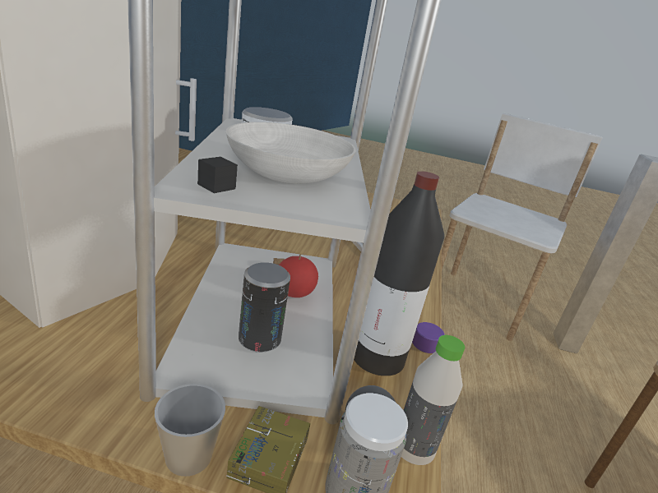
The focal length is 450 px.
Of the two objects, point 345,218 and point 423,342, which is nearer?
point 345,218

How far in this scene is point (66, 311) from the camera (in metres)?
0.688

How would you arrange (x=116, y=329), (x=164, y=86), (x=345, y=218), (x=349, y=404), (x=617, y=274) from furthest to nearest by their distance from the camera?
(x=617, y=274) → (x=164, y=86) → (x=116, y=329) → (x=345, y=218) → (x=349, y=404)

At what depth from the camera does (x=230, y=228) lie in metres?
1.058

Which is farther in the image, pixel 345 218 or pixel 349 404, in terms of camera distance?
pixel 345 218

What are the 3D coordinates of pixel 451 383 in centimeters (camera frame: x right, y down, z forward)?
(13.8, 15.4, 50.7)

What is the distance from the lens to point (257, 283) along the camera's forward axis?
2.026 feet

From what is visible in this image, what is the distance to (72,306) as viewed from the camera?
0.695 metres

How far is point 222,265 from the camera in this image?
2.870 feet

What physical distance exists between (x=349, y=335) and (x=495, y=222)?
152.6 cm

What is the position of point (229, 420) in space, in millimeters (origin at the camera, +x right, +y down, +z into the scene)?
(-127, 221, 572)

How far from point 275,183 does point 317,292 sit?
13.03 inches

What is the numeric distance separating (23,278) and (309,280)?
0.427 meters

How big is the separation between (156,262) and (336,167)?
0.446 metres

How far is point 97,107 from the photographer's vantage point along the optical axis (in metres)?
0.609

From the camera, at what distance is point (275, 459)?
498 millimetres

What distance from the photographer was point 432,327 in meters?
0.779

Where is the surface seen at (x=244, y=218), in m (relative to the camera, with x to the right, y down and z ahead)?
(-0.089, -0.029, 0.473)

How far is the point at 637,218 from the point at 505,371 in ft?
2.453

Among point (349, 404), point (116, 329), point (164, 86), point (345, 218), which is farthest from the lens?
point (164, 86)

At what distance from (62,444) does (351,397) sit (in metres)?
0.339

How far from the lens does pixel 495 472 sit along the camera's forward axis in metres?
1.319

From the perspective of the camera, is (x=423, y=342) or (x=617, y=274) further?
(x=617, y=274)
